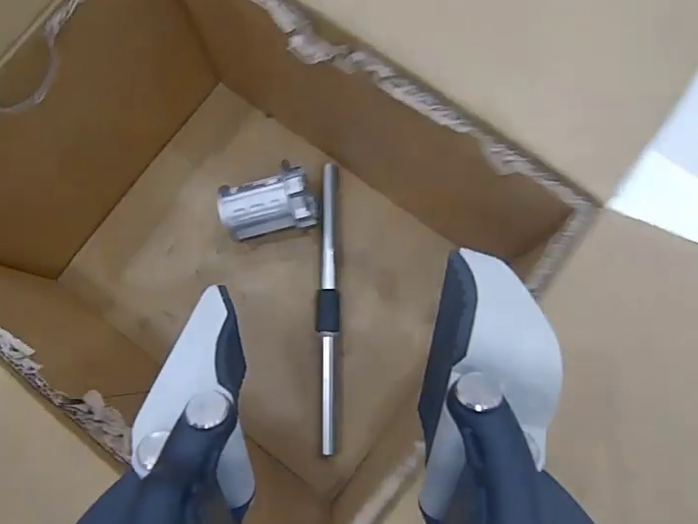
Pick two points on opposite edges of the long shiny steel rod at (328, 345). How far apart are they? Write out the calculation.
True span ≈ 22.5 cm
Edge pixels: (328, 163), (328, 456)
Apparent span = 456 - 163 = 293 px
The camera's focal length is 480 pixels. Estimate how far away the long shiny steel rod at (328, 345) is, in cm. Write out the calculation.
Depth = focal length × true span / apparent span = 480 × 22.5 / 293 = 36.9 cm
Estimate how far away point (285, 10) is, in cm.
25.8
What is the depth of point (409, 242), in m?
0.387
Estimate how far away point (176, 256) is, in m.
0.393
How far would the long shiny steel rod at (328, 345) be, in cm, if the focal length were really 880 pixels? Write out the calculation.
Depth = focal length × true span / apparent span = 880 × 22.5 / 293 = 67.6 cm
